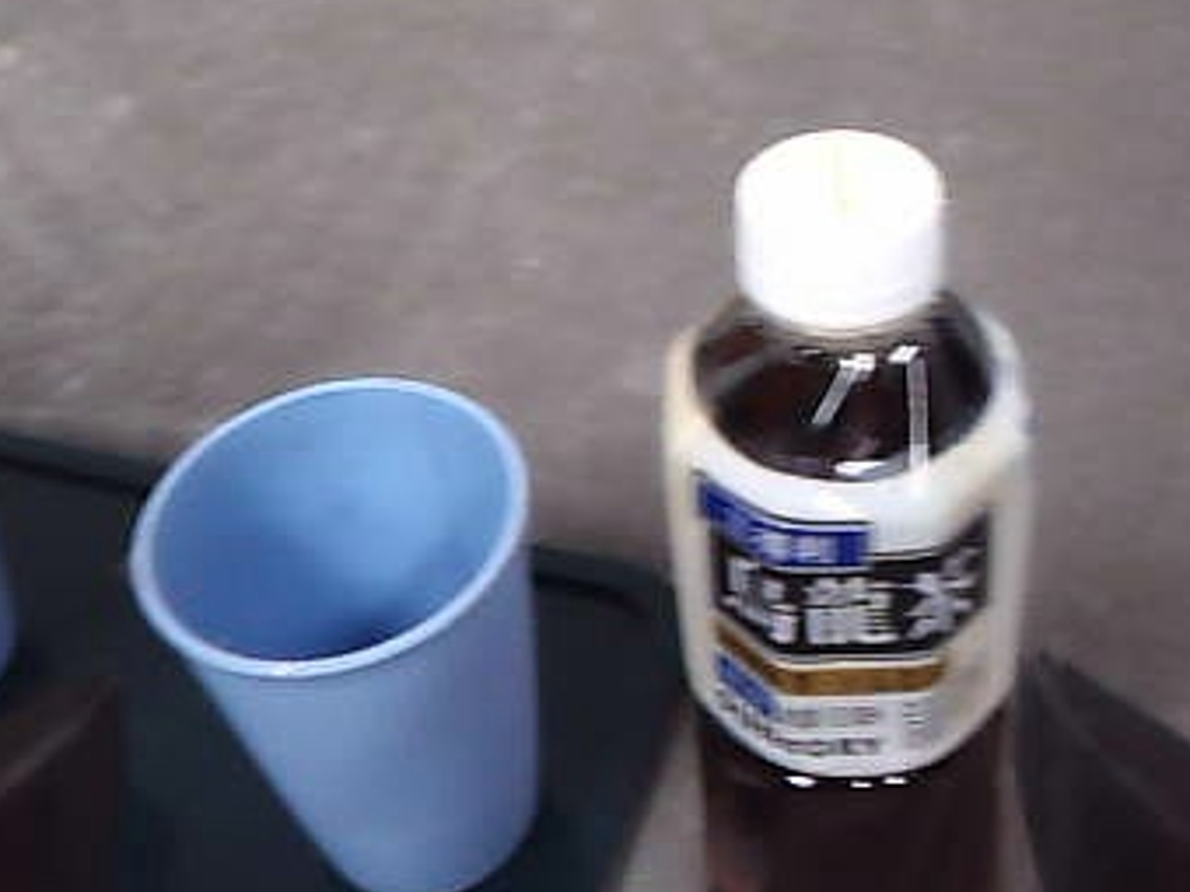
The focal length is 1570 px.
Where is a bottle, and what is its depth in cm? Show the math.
Position in the image: (845, 411)
Opposite edges: (677, 578), (1023, 578)
Span in the image = 1023 − 677 = 346 px
True span ≈ 5.4 cm
Depth = focal length × true span ÷ span in the image = 1570 × 5.4 ÷ 346 = 24.5 cm
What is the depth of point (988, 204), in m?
0.492
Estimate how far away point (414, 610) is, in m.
0.353
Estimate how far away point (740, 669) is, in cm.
25.3
